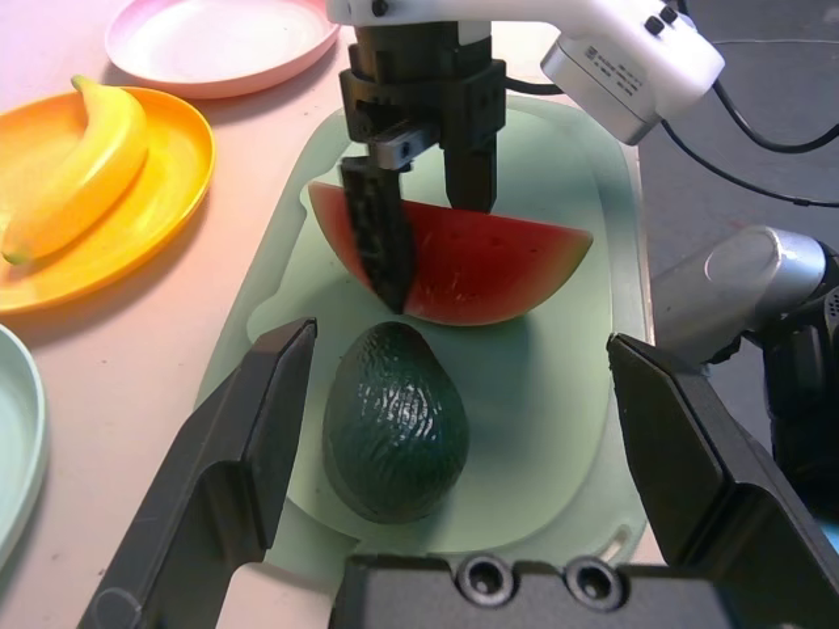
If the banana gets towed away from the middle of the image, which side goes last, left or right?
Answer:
Right
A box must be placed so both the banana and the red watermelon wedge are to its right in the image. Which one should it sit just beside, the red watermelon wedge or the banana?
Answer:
The banana
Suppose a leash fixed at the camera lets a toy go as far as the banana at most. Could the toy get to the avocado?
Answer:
Yes
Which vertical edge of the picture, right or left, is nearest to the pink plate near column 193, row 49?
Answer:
Left
